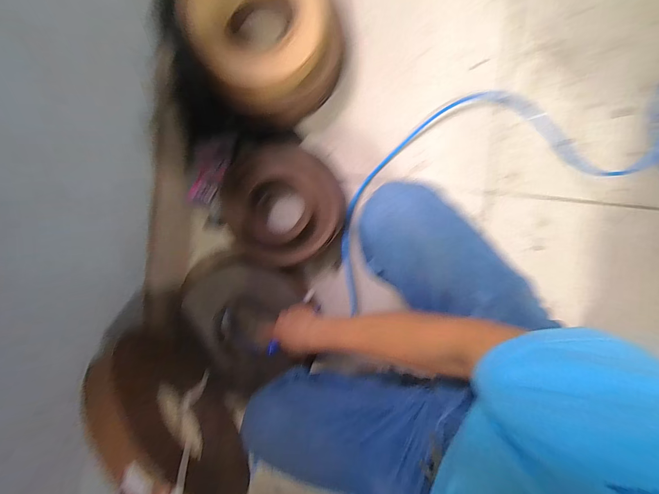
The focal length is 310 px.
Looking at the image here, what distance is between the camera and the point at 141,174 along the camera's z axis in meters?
0.531

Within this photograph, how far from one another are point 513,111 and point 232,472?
0.988 m

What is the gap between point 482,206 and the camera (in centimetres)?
75.9

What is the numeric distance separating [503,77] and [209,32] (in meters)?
0.662

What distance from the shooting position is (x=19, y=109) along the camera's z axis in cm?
25.6

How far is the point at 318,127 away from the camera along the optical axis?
0.747 meters

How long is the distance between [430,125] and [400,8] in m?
0.279

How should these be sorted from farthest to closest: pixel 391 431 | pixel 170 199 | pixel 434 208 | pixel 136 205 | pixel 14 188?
pixel 170 199, pixel 136 205, pixel 391 431, pixel 434 208, pixel 14 188

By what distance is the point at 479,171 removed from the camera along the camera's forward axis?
29.58 inches

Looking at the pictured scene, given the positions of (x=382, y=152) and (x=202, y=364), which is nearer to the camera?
(x=202, y=364)

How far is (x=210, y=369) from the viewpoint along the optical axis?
27.16 inches

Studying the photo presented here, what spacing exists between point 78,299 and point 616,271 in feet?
3.678

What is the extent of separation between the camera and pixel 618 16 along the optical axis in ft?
2.289

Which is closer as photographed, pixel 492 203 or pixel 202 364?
pixel 202 364

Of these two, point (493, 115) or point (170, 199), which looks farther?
point (493, 115)

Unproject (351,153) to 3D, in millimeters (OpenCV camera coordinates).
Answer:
(55, -232, 760)

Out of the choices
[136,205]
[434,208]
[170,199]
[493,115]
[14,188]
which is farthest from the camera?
[493,115]

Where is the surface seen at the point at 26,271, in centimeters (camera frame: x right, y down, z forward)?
(-25.1, 2.0, 25.2)

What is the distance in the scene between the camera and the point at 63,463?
1.464 feet

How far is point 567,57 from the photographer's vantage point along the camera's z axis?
72.1 centimetres

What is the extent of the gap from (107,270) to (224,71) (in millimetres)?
433

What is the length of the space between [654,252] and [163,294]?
1200 mm

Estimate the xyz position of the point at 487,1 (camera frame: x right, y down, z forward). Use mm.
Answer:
(366, -570, 716)
